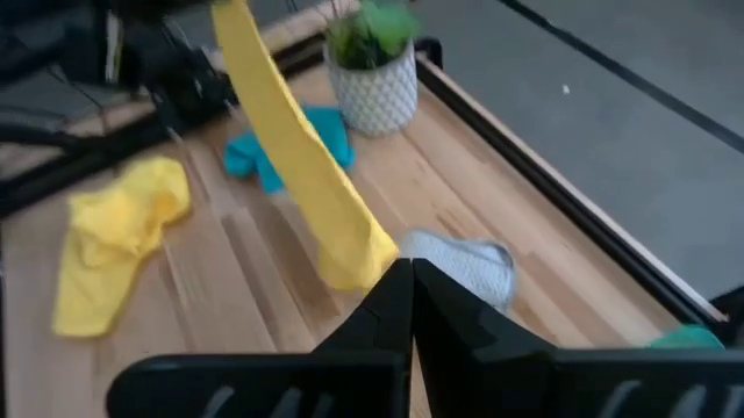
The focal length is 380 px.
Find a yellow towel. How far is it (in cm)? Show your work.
Location: (122, 214)
Edge pixels: (53, 318), (159, 158)
Size in pixels = √((159 - 53)² + (318 - 158)²) = 192 px
True size ≈ 26.6 cm
Depth = focal length · true size / size in pixels = 380 · 26.6 / 192 = 52.6 cm
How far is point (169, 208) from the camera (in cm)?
56.7
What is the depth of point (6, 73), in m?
0.75
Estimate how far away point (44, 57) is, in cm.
77.5
